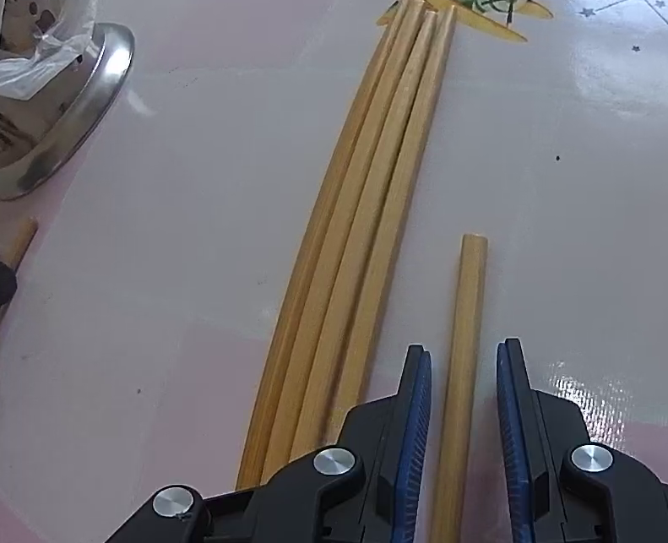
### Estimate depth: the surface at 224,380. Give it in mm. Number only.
154

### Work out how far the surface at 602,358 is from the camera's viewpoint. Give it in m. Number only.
0.117

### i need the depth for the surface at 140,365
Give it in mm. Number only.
167

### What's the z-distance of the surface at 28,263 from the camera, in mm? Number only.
215

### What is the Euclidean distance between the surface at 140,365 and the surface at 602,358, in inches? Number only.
5.6

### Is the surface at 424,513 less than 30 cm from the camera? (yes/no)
yes

